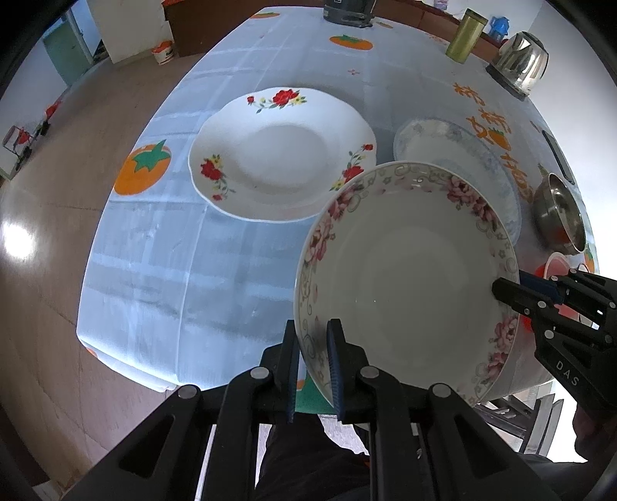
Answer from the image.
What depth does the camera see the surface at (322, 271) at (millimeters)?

Roughly 128 millimeters.

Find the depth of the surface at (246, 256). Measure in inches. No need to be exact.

It's roughly 8 inches from the lens.

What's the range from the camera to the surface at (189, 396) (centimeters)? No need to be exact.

Roughly 6 centimeters.

